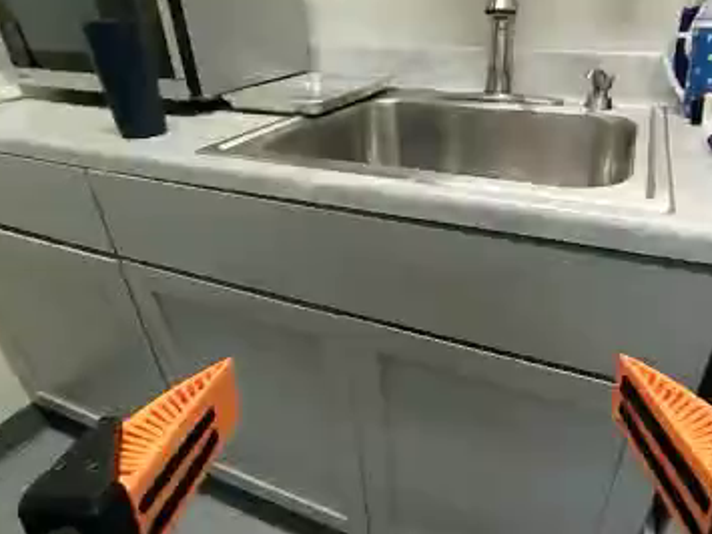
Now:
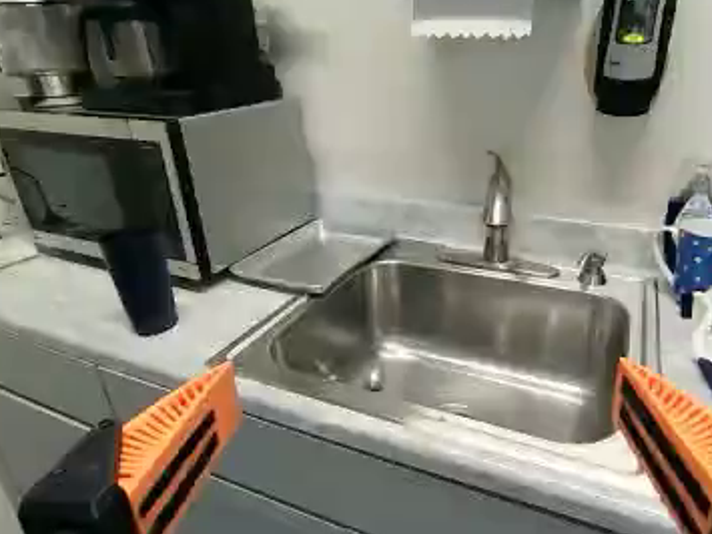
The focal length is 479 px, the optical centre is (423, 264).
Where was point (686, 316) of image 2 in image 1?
[697, 122]
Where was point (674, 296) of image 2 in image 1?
[684, 109]
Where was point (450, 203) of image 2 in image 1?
[451, 44]
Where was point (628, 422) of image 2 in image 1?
on the gripper
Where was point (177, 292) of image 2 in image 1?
[167, 112]
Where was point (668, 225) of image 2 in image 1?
[682, 32]
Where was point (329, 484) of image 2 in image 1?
[327, 263]
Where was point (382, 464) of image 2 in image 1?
[380, 225]
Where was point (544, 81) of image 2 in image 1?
out of view
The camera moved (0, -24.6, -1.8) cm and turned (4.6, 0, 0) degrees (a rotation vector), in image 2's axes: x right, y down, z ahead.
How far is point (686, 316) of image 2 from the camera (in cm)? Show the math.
Match in image 1: (697, 122)
Lens distortion: small
With the camera's turn undone = (697, 122) rotated by (-4.6, 0, 0) degrees = (691, 163)
Parallax in y = 163 - 316 = -153 px
Pixels from centre = 163 - 264 = -101 px
Depth = (focal length * move down - pixels from centre * move ahead) / parallax = (479 * (-24.6) - (-101) * (-1.8)) / (-153) = (-11783.4 - 181.8) / (-153) = -11965.2 / (-153) = 78.2 cm
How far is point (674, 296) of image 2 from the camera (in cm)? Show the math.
Match in image 1: (684, 109)
Lens distortion: small
With the camera's turn undone = (684, 109) rotated by (-4.6, 0, 0) degrees = (678, 150)
Parallax in y = 150 - 296 = -146 px
Pixels from centre = 150 - 264 = -114 px
Depth = (focal length * move down - pixels from centre * move ahead) / parallax = (479 * (-24.6) - (-114) * (-1.8)) / (-146) = (-11783.4 - 205.2) / (-146) = -11988.6 / (-146) = 82.1 cm
